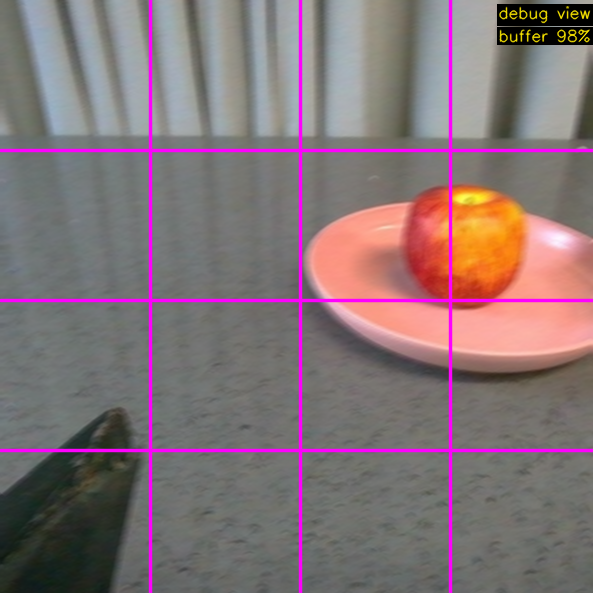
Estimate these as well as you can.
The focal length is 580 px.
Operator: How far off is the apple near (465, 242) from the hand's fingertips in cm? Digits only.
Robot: 23.5
